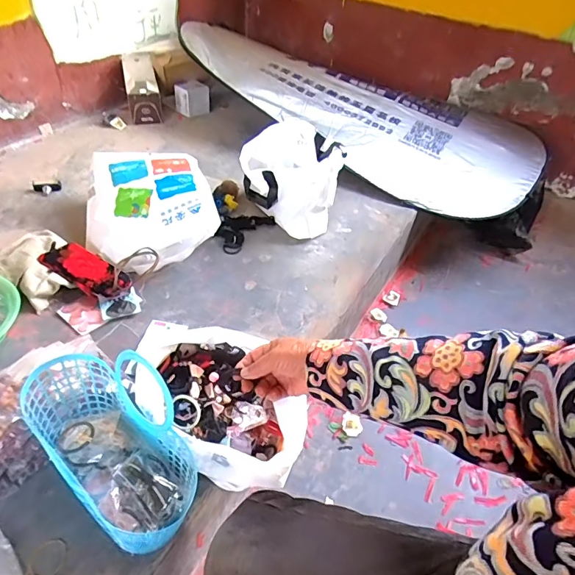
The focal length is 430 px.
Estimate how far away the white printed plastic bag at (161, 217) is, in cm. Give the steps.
Endpoints: (86, 212), (218, 212)
True size ~ 31.8 cm
Size in pixels = 218 - 86 = 132 px
Depth = focal length * true size / size in pixels = 430 * 31.8 / 132 = 103.6 cm
